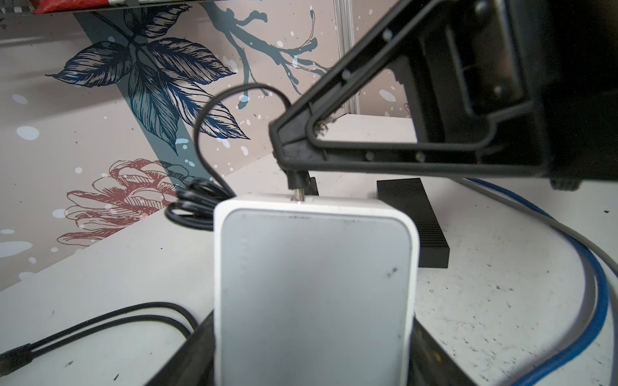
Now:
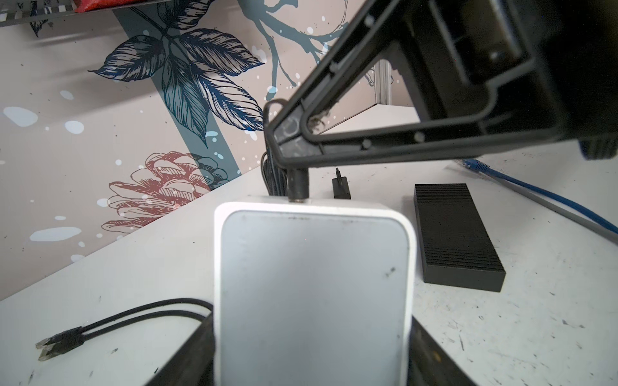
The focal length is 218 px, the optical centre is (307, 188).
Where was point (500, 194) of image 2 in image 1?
[450, 187]
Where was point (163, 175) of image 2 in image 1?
[129, 183]
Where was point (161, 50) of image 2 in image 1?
[128, 57]
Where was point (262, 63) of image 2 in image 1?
[233, 72]
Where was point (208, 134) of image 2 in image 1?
[178, 141]
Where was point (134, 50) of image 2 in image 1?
[98, 56]
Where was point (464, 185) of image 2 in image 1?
[419, 179]
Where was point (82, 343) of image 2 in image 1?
[30, 361]
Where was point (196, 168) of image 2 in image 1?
[165, 176]
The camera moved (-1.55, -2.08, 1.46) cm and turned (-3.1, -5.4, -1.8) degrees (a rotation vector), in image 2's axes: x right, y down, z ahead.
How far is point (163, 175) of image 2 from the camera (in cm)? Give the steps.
In image 1: (129, 183)
Lens distortion: small
With the camera's turn undone = (129, 183) rotated by (3.1, 5.4, 1.8) degrees = (161, 167)
Disparity in y = 167 - 175 = -8 px, too small to triangulate
Depth ≈ 49.7 cm
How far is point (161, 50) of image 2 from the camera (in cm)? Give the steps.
In image 1: (128, 57)
Lens distortion: small, but non-square pixels can throw off triangulation
Depth ≈ 43.5 cm
